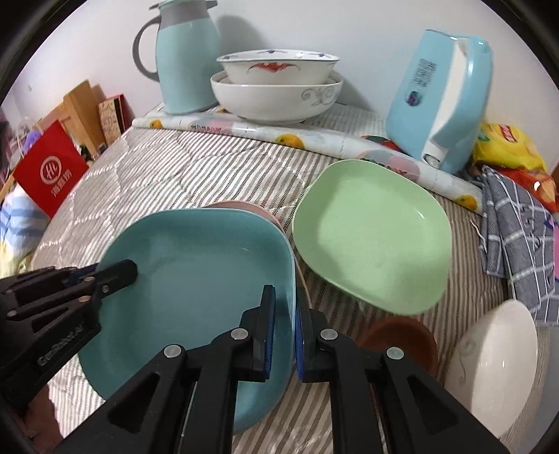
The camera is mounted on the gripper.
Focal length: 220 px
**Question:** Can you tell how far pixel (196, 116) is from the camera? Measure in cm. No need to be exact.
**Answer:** 28 centimeters

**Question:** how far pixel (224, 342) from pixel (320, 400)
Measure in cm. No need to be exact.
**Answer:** 11 centimeters

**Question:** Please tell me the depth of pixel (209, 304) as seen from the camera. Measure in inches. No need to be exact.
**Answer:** 5 inches

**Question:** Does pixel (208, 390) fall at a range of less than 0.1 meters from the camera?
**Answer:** yes

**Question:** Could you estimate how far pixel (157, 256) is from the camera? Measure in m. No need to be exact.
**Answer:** 0.15 meters

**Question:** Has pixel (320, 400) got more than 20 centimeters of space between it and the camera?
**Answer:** no

